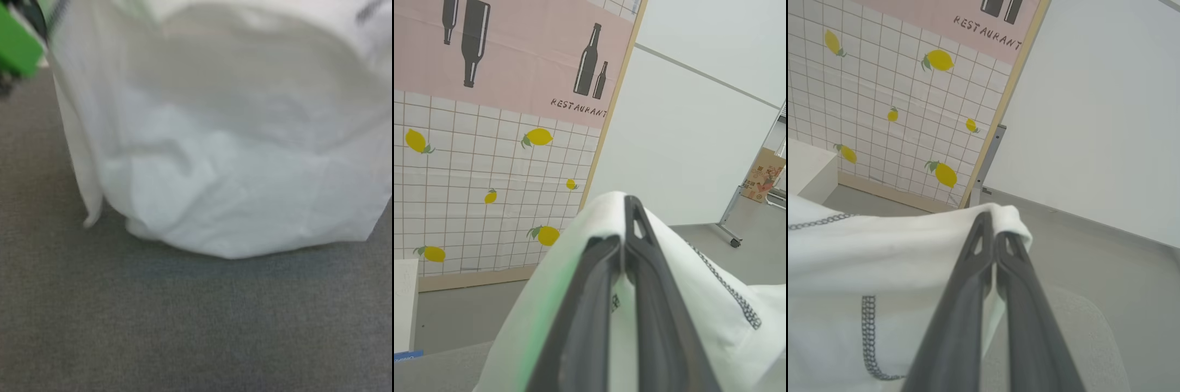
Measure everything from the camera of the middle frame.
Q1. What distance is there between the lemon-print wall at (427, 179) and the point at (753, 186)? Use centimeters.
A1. 296.1 cm

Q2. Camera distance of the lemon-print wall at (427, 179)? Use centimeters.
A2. 70.4 cm

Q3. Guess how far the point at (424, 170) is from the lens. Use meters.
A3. 0.688 m

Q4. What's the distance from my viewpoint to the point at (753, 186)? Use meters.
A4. 2.714 m

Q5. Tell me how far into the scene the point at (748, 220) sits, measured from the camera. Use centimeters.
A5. 222.2 cm

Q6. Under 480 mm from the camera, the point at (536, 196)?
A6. No

